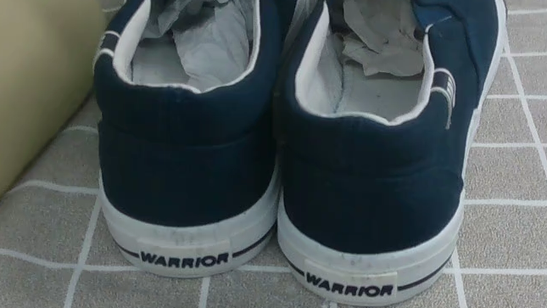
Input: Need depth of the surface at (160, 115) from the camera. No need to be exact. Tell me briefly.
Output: Somewhere near 27 cm.
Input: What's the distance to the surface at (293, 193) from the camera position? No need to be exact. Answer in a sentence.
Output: I'd say 28 cm.
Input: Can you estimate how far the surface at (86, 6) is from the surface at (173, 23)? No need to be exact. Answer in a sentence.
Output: I'd say 8 cm.
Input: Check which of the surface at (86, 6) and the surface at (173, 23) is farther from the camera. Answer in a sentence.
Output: The surface at (86, 6) is further.
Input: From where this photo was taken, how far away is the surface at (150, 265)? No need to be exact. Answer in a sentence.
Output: The surface at (150, 265) sits about 31 cm away.
